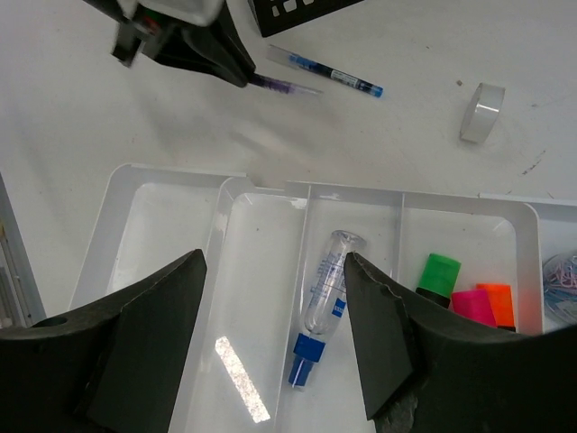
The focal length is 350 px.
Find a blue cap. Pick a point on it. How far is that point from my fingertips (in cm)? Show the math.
Where the fingertips would meet: pixel (273, 261), depth ~ 14.9 cm
Blue cap: pixel (309, 349), depth ~ 27.6 cm
Forward = object depth - fingertip depth = 27.6 - 14.9 = 12.7 cm
Right of the fingertips ~ 2.3 cm
Down from the fingertips ~ 8.3 cm
Total distance = sqrt(forward**2 + right**2 + down**2) = sqrt(12.7**2 + 2.3**2 + 8.3**2) = 15.3 cm
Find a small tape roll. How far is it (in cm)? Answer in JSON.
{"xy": [481, 113], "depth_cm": 30.2}
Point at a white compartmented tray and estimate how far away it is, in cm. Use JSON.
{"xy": [261, 238], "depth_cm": 33.6}
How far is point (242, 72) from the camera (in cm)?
28.5
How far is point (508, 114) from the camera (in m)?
0.343
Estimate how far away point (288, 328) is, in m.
0.298
